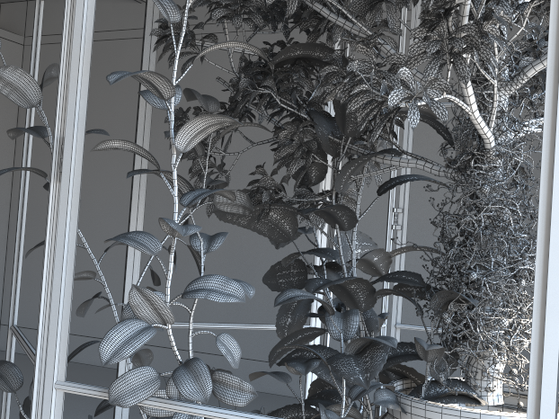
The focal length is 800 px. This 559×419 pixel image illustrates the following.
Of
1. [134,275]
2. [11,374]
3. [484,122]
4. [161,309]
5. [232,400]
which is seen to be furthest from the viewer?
[134,275]

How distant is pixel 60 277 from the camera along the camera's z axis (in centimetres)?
185

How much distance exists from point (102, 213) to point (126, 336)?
788cm

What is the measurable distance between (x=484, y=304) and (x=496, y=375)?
0.24 metres

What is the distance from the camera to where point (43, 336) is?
189cm

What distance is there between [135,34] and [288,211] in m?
7.05

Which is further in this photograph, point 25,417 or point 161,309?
point 25,417

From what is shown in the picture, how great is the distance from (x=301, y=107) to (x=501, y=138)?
671 mm

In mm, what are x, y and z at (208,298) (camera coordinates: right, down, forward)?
(-138, 173, 1543)

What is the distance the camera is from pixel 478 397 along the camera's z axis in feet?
7.45

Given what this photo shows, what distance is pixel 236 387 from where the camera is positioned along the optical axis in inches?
67.4

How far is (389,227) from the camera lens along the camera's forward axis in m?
4.00

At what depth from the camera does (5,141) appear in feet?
32.2

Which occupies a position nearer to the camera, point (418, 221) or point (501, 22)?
point (501, 22)

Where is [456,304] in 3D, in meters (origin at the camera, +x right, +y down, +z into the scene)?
(0.50, 0.27, 2.21)

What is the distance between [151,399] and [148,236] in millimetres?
359

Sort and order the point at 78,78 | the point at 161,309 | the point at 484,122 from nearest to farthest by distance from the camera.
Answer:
the point at 161,309 < the point at 78,78 < the point at 484,122

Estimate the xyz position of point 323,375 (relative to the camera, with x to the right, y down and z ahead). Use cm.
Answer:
(13, 47, 227)

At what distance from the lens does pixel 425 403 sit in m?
2.14

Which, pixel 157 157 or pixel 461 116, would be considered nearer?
pixel 461 116

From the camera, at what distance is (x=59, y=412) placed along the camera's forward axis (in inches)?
72.2

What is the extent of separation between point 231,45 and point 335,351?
43.9 inches

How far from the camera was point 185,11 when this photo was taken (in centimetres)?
158
